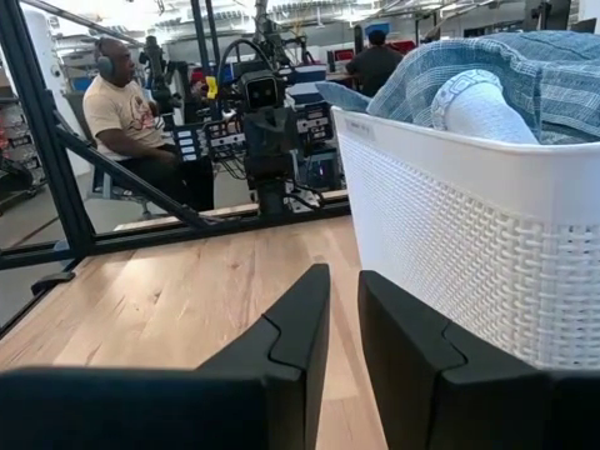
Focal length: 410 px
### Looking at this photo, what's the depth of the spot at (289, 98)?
59 centimetres

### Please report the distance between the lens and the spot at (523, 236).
15 centimetres

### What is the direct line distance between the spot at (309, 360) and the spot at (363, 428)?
26 centimetres

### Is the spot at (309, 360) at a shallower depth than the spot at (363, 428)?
yes

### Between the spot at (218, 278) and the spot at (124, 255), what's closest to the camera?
the spot at (218, 278)

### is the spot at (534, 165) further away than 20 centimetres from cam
no

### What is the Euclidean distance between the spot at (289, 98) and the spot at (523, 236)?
50 centimetres

